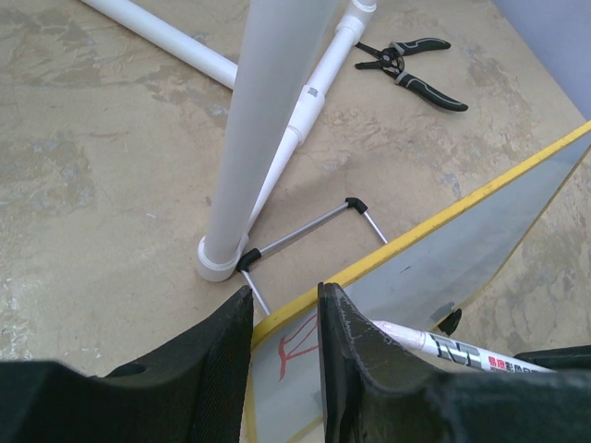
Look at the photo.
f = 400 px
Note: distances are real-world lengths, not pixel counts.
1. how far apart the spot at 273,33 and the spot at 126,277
roughly 26.9 centimeters
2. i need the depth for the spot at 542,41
roughly 68.9 centimeters
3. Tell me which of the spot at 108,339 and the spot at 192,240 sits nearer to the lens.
the spot at 108,339
